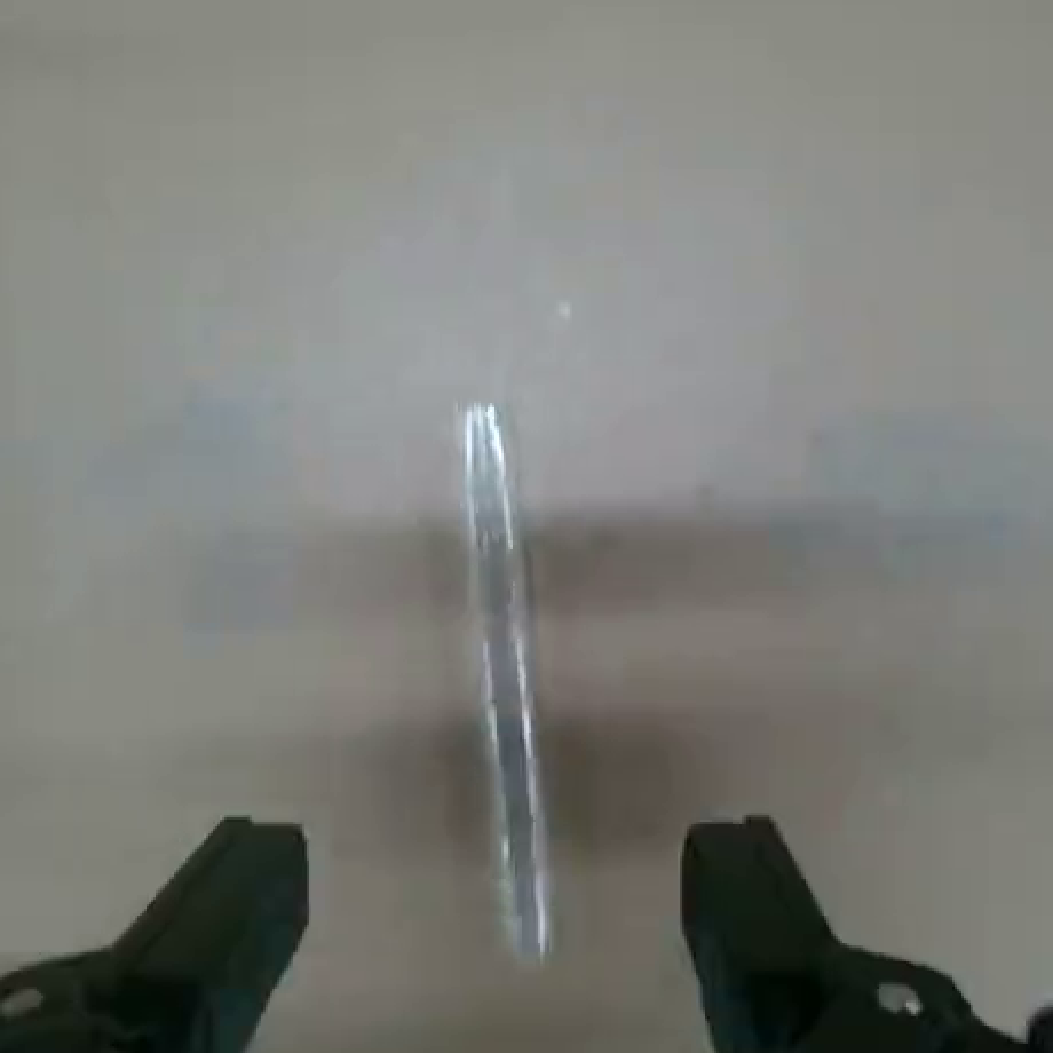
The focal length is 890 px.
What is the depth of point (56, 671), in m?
0.28
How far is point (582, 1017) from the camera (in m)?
0.30
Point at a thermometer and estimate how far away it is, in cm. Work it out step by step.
Location: (504, 678)
Edge pixels: (480, 405), (537, 958)
Apparent size = √((537 − 480)² + (958 − 405)²) = 556 px
Real size ≈ 18.2 cm
Depth = focal length × real size / apparent size = 890 × 18.2 / 556 = 29.1 cm
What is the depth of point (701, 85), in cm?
26.5
